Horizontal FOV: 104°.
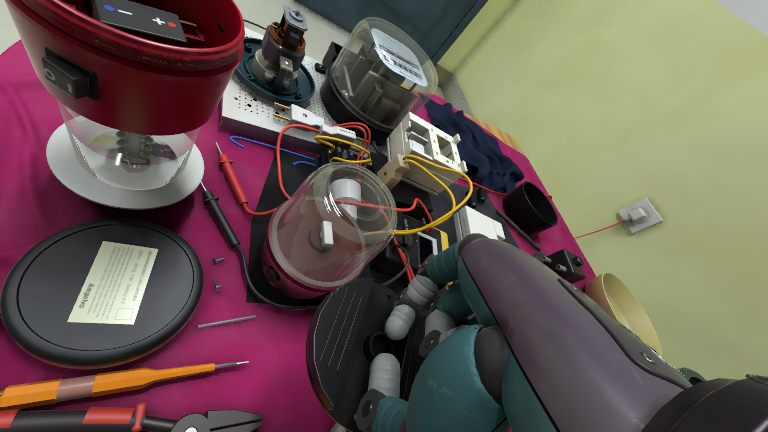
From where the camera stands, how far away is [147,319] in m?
0.192

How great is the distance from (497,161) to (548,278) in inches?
22.90

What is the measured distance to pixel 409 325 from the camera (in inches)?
6.87

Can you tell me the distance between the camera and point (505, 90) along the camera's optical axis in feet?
4.739

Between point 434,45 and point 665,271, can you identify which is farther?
point 434,45

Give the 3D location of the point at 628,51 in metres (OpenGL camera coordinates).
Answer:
(0.844, 0.568, -1.050)

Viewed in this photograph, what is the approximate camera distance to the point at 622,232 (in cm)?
97.3

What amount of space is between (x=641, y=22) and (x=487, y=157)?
94.0 centimetres

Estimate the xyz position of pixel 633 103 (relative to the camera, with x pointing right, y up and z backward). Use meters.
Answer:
(0.829, 0.374, -1.011)

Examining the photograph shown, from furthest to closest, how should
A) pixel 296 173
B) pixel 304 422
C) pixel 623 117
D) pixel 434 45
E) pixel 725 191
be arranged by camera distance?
pixel 434 45, pixel 623 117, pixel 725 191, pixel 296 173, pixel 304 422

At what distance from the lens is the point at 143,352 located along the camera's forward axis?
18.6 cm

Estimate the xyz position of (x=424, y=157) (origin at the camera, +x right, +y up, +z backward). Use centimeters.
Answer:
(4.7, 6.8, -35.2)

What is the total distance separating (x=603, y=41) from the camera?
3.683ft

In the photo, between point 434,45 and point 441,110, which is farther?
point 434,45

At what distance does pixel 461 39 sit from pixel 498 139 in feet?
3.676

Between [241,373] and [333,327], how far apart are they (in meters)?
0.112

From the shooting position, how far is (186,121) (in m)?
0.169

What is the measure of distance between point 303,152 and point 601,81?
122.3 centimetres

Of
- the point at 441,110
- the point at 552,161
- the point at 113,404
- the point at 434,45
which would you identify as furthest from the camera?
the point at 434,45

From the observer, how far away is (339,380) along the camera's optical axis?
0.485 ft

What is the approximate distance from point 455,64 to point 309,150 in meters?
1.628

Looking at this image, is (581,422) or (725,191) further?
(725,191)

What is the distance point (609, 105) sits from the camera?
3.506ft
